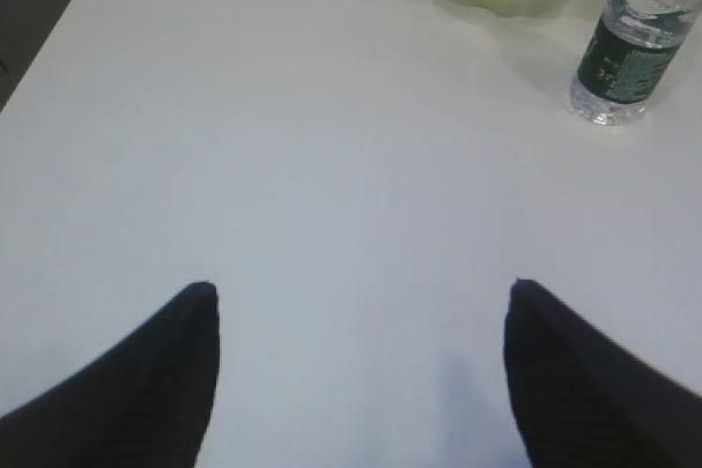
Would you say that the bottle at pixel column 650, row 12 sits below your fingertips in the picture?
No.
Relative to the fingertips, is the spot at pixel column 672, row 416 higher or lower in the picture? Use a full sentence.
In the picture, the spot at pixel column 672, row 416 appears lower than the fingertips.
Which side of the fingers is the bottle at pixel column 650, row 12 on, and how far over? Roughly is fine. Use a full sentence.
To be in line with the bottle at pixel column 650, row 12, the fingertips should slide 20cm right.
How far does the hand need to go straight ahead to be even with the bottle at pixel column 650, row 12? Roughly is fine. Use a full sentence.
Along where the gripper points, the separation between its tips and the bottle at pixel column 650, row 12 is 30cm.
